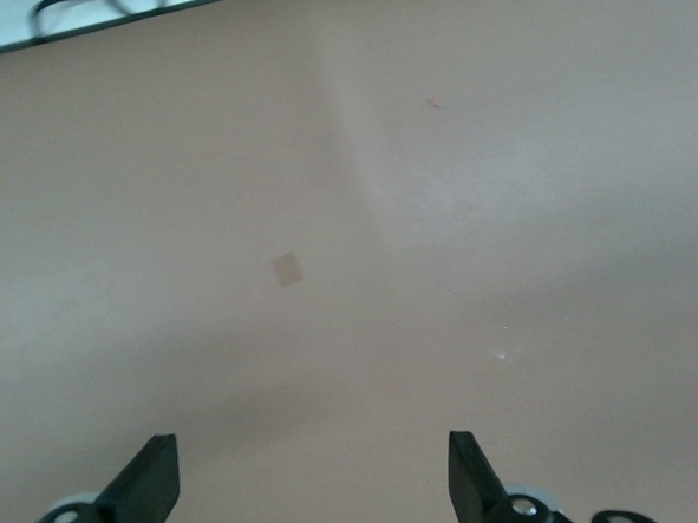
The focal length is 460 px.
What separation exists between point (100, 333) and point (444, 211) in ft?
1.219

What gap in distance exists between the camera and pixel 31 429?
17.82 inches

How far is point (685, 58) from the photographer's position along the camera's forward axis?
49.0 centimetres

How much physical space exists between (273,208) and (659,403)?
1.538 ft

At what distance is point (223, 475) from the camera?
46.8 cm

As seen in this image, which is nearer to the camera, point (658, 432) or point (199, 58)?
point (199, 58)

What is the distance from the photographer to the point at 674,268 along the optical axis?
496mm

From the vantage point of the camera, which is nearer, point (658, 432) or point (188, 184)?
point (188, 184)

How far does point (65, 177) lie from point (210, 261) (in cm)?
16.4

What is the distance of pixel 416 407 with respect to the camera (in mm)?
481

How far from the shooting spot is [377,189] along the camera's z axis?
1.548 ft

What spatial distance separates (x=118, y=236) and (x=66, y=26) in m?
0.205

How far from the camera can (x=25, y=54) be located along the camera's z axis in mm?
443

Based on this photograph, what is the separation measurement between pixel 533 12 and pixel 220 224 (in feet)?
1.284

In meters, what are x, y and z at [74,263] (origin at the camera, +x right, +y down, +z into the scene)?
(-0.274, 0.002, 0.452)

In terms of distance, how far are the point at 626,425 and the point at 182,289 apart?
19.59 inches

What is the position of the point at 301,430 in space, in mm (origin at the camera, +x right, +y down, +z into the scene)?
(-49, 176, 473)

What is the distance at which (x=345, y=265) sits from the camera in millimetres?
472

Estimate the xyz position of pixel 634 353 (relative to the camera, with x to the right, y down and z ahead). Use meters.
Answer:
(0.311, 0.100, 0.496)

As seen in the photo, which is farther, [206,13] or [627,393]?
[627,393]

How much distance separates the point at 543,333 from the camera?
1.602ft
